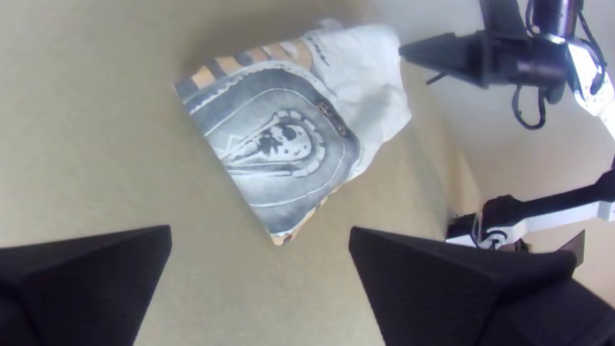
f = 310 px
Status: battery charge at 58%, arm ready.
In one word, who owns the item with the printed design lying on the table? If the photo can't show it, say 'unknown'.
Unknown
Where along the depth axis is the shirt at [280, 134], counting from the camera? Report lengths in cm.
25.3 cm
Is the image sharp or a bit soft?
A bit soft and hazy
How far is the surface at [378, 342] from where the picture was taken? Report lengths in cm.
33.6 cm
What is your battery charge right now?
58%
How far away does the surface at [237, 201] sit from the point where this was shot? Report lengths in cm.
26.6 cm
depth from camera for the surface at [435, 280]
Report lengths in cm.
6.3 cm
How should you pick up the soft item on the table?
Pinch an edge and lift gently
